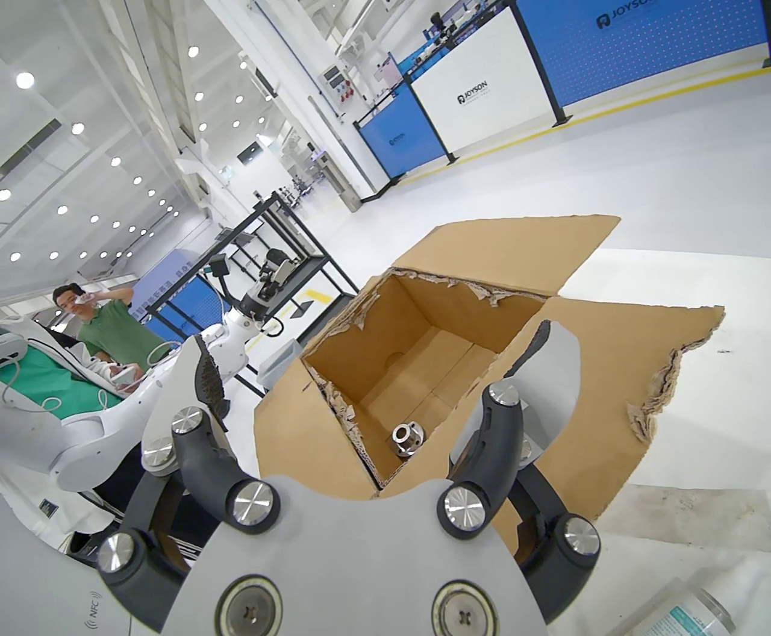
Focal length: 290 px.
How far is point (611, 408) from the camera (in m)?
0.175
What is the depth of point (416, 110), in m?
3.401
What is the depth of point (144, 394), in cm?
53.7
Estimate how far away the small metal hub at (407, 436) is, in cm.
43.1
